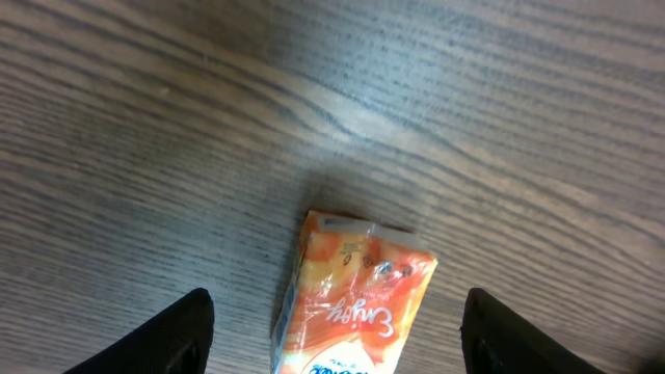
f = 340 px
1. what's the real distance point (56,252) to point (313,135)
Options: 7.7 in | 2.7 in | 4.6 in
4.6 in
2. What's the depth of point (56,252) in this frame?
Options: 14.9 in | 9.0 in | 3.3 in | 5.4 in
5.4 in
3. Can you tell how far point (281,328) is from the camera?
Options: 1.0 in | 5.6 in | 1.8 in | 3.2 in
5.6 in
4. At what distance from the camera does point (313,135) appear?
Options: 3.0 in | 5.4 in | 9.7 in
5.4 in
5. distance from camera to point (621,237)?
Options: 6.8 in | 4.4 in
6.8 in
